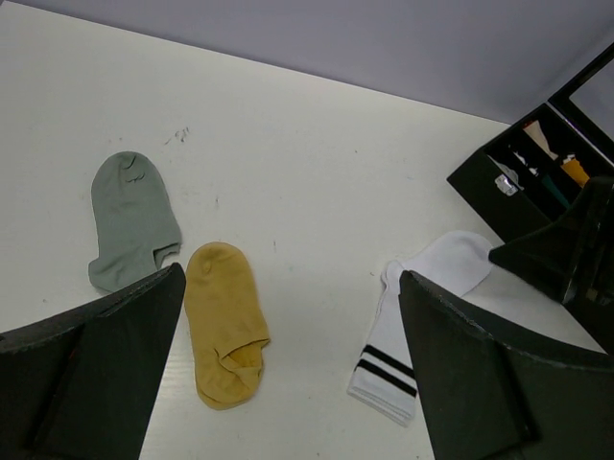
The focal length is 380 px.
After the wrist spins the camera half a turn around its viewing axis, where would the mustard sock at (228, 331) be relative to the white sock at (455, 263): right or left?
right
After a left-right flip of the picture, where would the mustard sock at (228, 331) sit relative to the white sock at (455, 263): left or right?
right
